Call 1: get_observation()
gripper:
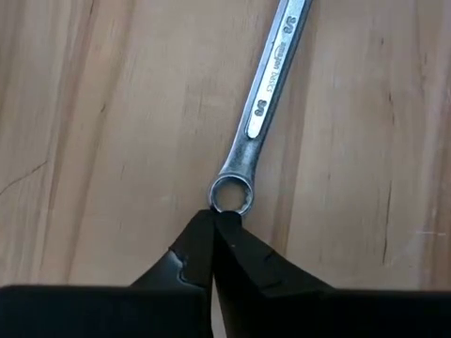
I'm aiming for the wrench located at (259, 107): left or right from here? right
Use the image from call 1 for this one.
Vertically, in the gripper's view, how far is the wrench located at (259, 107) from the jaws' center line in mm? 40 millimetres up
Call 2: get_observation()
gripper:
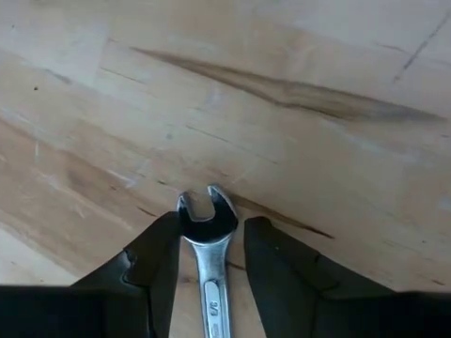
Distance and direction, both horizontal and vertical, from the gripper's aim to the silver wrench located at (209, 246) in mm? 2 millimetres to the left, then 4 millimetres down
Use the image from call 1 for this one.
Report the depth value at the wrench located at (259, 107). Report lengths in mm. 99 millimetres
